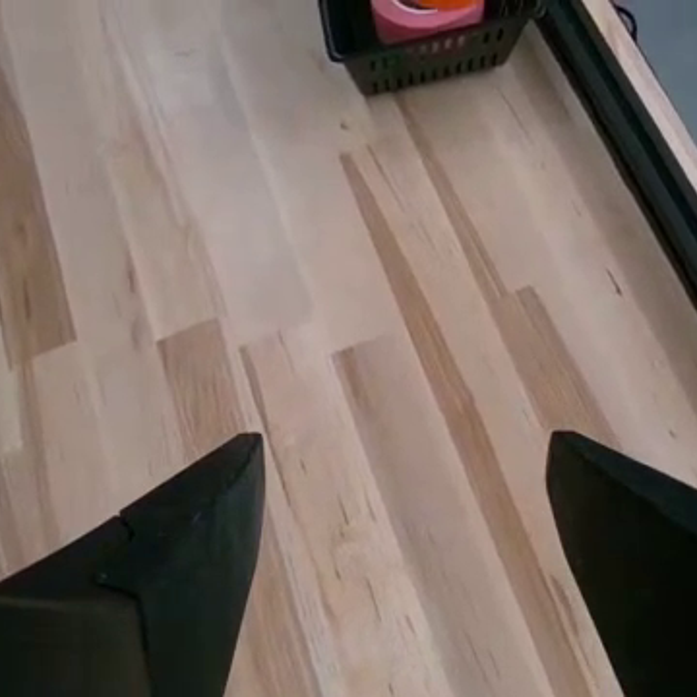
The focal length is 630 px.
distance, fingertips to the black basket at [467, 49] = 299 mm
